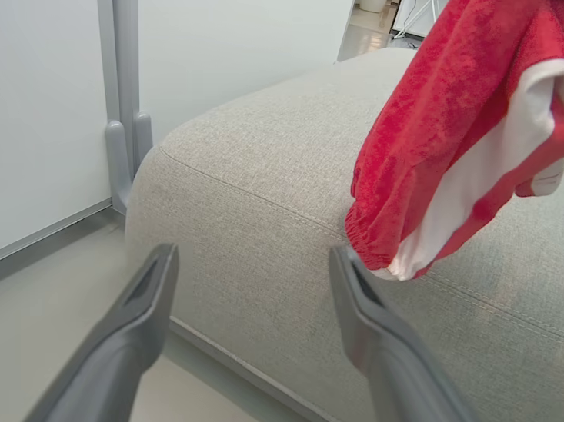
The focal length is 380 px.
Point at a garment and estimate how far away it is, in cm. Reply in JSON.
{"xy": [521, 62], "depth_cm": 17.5}
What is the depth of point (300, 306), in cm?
37.8
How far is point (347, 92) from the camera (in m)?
0.595
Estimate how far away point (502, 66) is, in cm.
18.4
